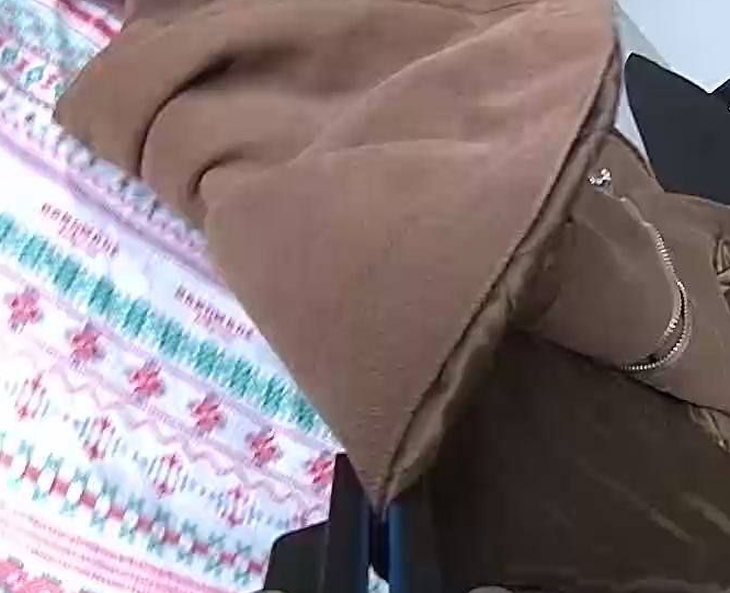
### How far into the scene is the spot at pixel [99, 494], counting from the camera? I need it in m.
0.231 m.

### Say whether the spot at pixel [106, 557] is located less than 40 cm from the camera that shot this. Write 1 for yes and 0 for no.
1

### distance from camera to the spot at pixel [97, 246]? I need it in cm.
27.6 cm.

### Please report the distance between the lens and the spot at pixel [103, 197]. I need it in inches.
11.3 in.

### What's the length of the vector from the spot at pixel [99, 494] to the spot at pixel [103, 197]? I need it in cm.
13.2 cm.

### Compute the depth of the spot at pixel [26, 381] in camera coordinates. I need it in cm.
23.7 cm.

